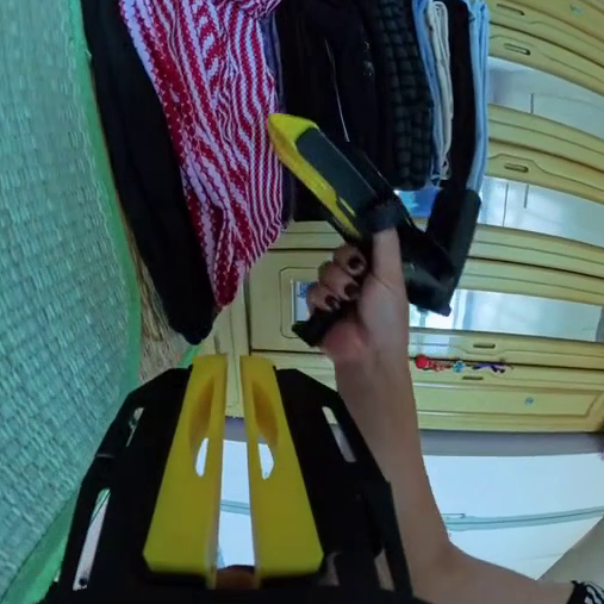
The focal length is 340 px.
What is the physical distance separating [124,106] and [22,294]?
189mm

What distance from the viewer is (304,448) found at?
8.3 cm

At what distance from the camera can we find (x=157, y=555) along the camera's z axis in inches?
1.94

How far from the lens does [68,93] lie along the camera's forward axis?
196mm

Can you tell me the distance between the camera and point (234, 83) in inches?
16.00

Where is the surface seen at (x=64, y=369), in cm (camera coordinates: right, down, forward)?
(-16.7, 4.2, 19.4)

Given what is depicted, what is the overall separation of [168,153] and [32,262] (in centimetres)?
17.3

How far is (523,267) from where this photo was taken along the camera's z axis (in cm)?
154.3

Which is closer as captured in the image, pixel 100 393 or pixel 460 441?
pixel 100 393

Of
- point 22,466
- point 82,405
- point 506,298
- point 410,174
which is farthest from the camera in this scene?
point 506,298

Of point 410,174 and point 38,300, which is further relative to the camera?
point 410,174

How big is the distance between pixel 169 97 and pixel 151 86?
0.065ft

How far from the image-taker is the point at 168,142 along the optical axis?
11.39 inches

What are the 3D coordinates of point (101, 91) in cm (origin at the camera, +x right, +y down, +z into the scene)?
(-15.8, -19.3, 23.1)

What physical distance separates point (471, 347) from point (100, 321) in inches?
72.99

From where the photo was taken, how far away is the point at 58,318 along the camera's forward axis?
193 millimetres

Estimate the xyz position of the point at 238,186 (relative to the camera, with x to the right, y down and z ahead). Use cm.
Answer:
(-6.9, -13.7, 38.2)

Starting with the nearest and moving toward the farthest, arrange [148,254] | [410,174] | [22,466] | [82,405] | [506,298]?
[22,466]
[82,405]
[148,254]
[410,174]
[506,298]

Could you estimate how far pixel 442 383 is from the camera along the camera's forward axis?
1.809 m

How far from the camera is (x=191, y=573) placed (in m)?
0.048

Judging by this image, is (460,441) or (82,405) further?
(460,441)

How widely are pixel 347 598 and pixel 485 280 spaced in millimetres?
1807

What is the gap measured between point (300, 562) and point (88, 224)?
26.9 centimetres
